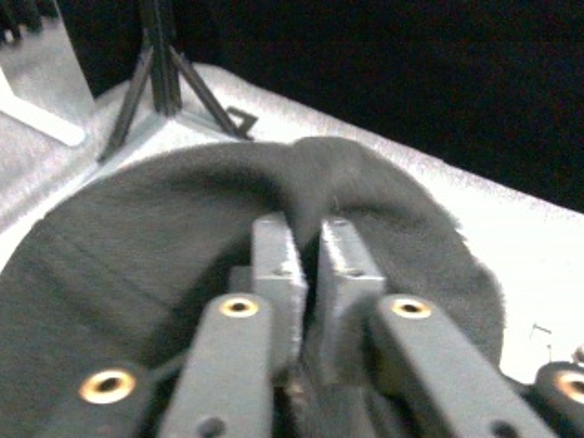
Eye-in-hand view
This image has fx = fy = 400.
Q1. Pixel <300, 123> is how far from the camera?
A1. about 1.54m

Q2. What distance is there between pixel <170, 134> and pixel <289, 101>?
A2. about 0.50m

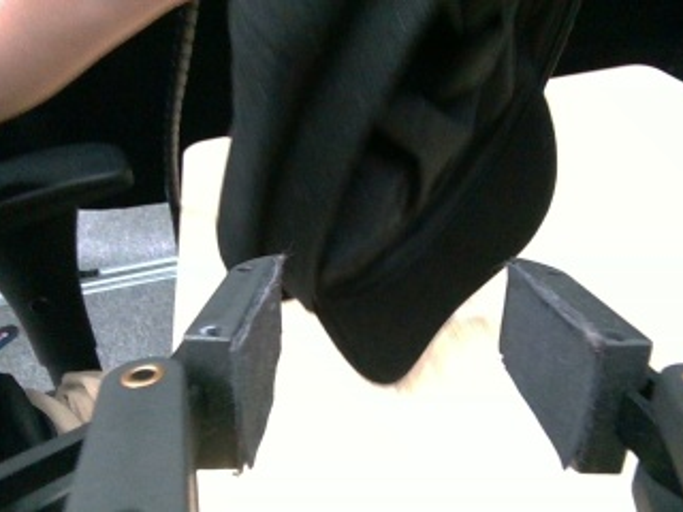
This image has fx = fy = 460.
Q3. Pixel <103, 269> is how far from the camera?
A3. about 1.31m

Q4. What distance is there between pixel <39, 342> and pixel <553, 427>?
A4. about 0.58m

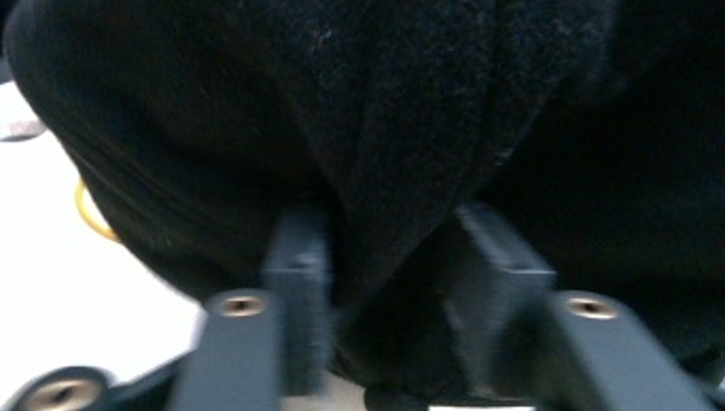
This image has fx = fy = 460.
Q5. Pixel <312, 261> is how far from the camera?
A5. about 0.08m

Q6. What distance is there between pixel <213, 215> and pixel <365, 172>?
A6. about 0.05m

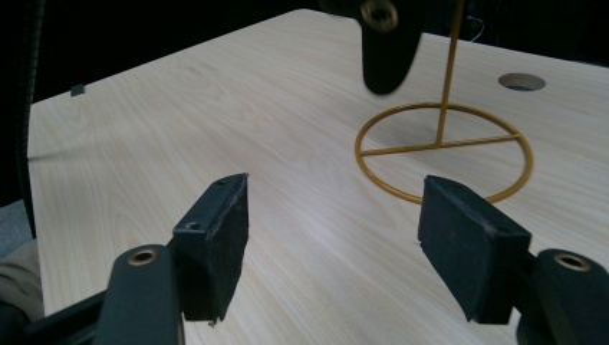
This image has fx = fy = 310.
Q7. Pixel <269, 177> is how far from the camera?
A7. about 0.30m

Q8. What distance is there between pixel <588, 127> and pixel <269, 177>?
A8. about 0.31m

